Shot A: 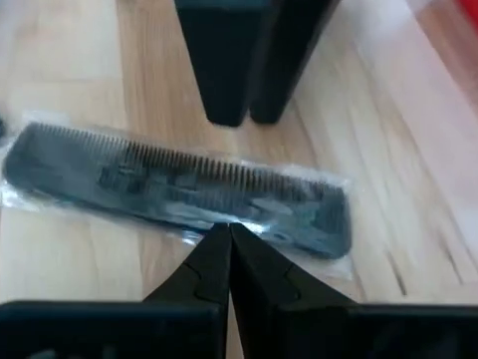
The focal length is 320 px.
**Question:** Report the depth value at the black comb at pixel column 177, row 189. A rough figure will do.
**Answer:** Approximately 118 mm.

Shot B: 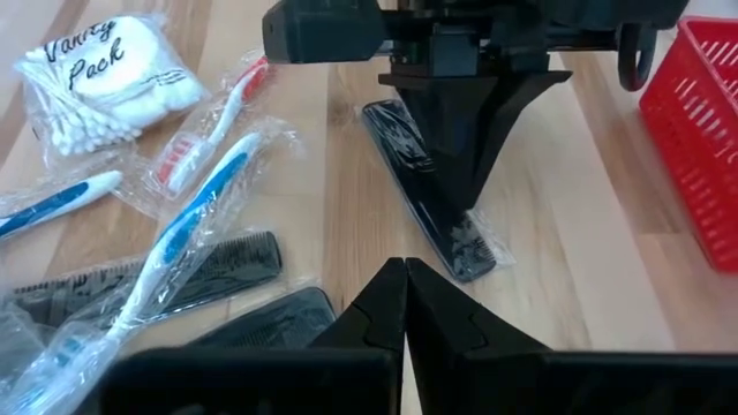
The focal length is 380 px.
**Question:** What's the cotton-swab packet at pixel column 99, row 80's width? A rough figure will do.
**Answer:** Approximately 95 mm.

